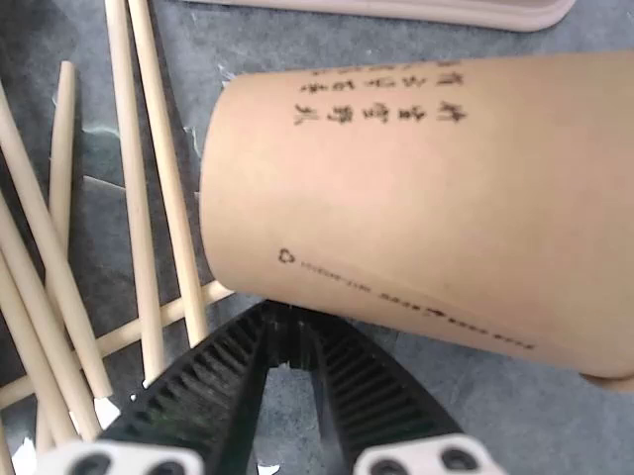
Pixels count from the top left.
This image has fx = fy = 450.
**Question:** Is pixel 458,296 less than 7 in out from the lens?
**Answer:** yes

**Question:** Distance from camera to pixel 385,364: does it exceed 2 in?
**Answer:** yes

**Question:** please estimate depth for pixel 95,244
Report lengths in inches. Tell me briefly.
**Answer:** The camera sees pixel 95,244 at a depth of 5.5 in.

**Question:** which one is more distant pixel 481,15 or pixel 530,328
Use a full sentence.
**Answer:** Ranking pixel 481,15 and pixel 530,328 by depth, the farther comes out as pixel 481,15.

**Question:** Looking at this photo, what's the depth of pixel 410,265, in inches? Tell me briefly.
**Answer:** The camera sees pixel 410,265 at a depth of 3.1 in.

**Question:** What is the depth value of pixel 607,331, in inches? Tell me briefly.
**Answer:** By my estimate, pixel 607,331 is 2.8 in from the camera.

